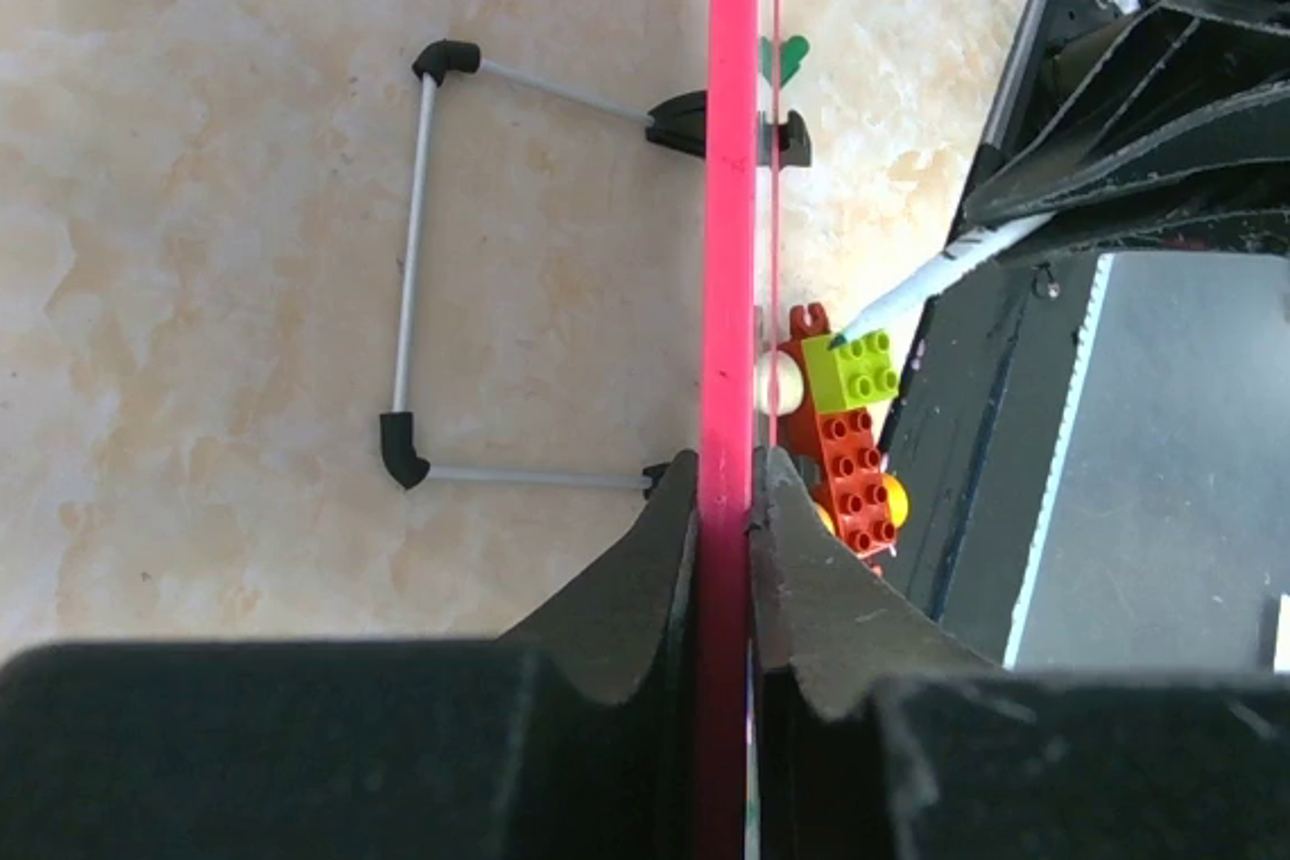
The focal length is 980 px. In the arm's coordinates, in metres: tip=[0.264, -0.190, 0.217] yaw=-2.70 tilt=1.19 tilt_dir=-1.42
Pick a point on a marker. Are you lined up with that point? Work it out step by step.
Marker: pixel (983, 243)
Going straight down, the gripper lands at: (356, 520)
Gap right in the image ≈ 0.133 m
Gap up in the image ≈ 0.080 m
Image right, in the arm's axes = (cos(yaw), sin(yaw)) = (cos(-2.70), sin(-2.70)) = (-0.904, -0.427)
Image up, in the arm's axes = (-sin(yaw), cos(yaw)) = (0.427, -0.904)
Move = gap right × image right + gap up × image up = 0.133 × (-0.904, -0.427) + 0.080 × (0.427, -0.904) = (-0.086, -0.129) m
Target = tip + move = (0.264, -0.190) + (-0.086, -0.129) = (0.178, -0.319) m
Length of the move = √((-0.086)² + (-0.129)²) = 0.155 m
Lined up (within 0.02 m)? 0.155 ≥ 0.02, so no
